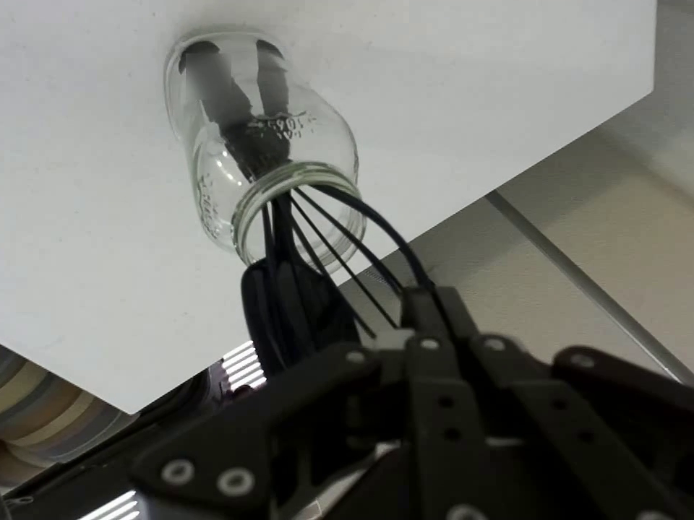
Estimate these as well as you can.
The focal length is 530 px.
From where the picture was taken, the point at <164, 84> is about thirty-four centimetres away.
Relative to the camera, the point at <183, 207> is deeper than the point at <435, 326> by twenty-seven centimetres.
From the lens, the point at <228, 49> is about thirty-one centimetres away.
